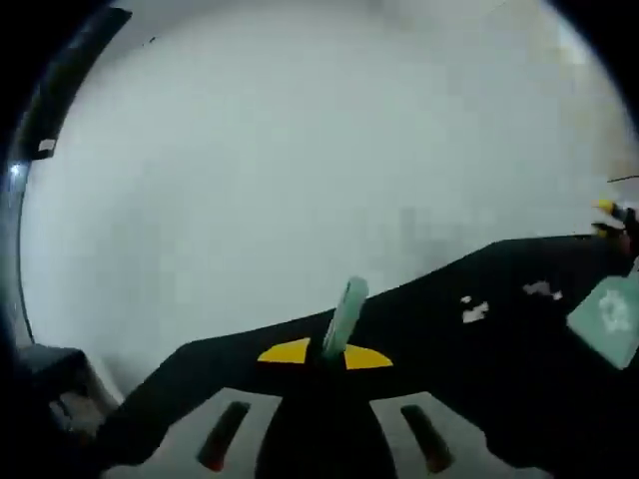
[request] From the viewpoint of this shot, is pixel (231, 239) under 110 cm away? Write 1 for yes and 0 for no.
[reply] 1
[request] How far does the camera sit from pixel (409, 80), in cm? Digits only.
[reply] 61.1
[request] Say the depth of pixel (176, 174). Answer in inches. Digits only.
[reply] 18.3
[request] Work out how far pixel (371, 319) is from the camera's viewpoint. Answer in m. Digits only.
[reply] 0.406
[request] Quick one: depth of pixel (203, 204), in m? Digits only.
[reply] 0.482
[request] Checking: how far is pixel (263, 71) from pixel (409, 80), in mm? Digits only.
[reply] 570
